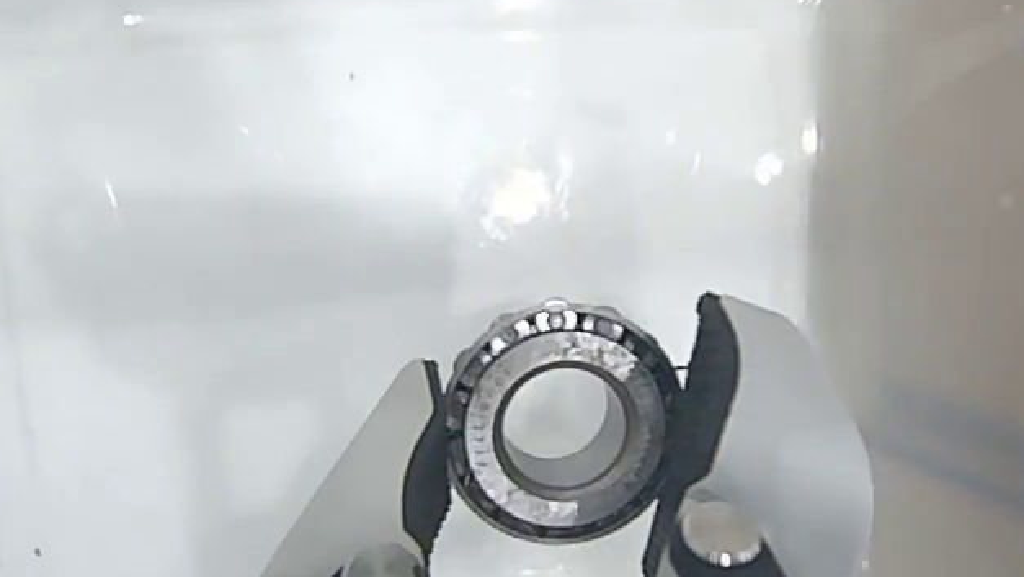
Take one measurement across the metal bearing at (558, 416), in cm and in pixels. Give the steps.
Actual size ≈ 3.6 cm
Endpoints: (535, 538), (579, 307)
Size in pixels = sqrt((579 - 535)^2 + (538 - 307)^2) = 235 px
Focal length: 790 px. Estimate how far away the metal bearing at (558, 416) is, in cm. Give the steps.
Depth = focal length * actual size / size in pixels = 790 * 3.6 / 235 = 12.1 cm
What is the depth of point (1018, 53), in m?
0.102
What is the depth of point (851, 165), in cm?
14.6
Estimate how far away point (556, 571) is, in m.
0.165
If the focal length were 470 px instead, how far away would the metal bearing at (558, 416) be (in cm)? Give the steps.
Depth = focal length * actual size / size in pixels = 470 * 3.6 / 235 = 7.2 cm
